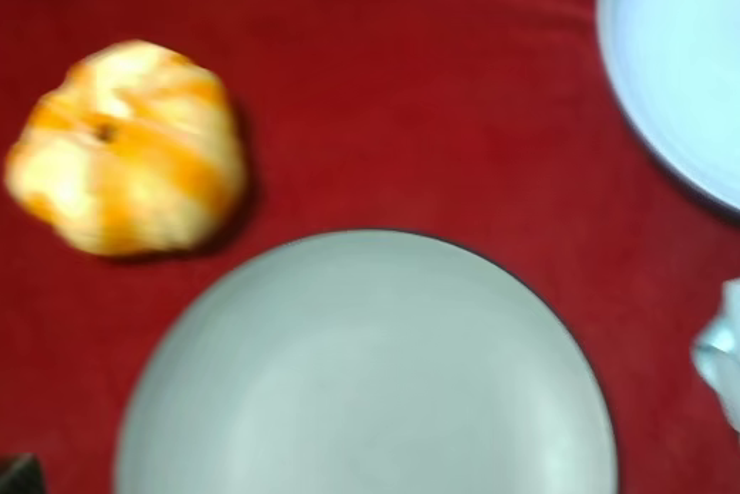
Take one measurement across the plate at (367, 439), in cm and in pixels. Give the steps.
Actual size ≈ 22.1 cm
Edges: (124, 432), (611, 432)
Apparent size = 611 - 124 = 487 px
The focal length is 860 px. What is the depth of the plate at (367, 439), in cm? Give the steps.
Distance = focal length * actual size / apparent size = 860 * 22.1 / 487 = 39.0 cm
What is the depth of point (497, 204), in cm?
44.3
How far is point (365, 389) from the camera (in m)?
0.412
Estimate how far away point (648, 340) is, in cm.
43.0
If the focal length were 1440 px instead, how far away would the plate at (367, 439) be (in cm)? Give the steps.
Distance = focal length * actual size / apparent size = 1440 * 22.1 / 487 = 65.3 cm
